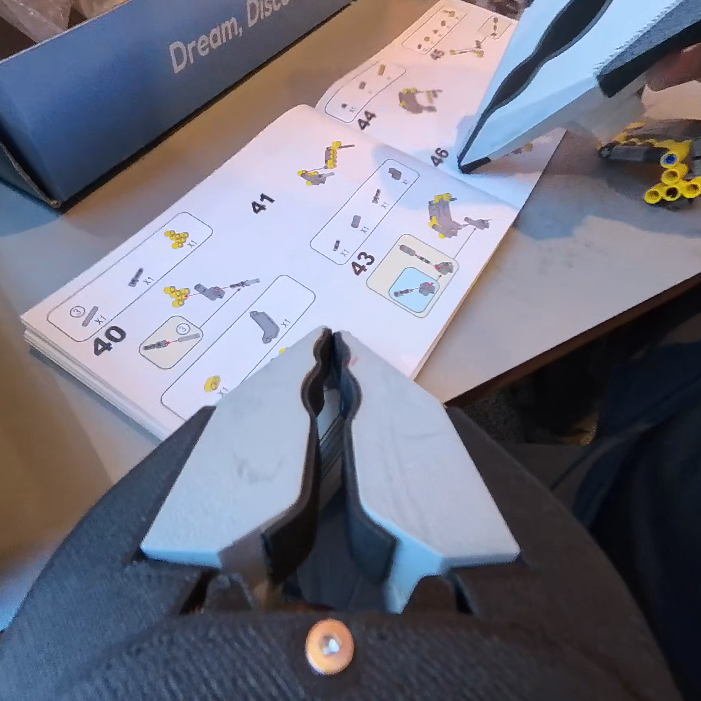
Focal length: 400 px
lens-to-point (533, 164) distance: 226 mm
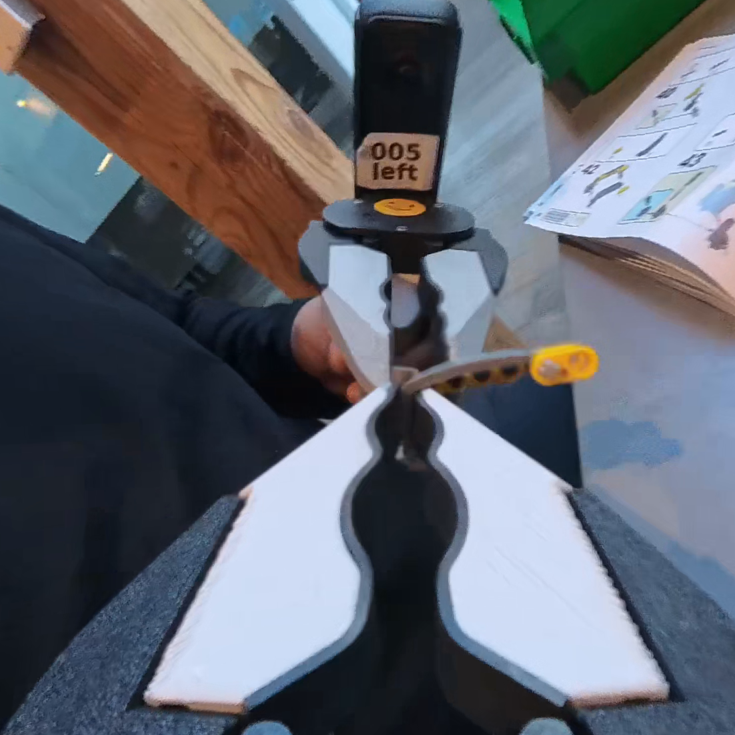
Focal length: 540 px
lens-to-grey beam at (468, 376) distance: 137 mm
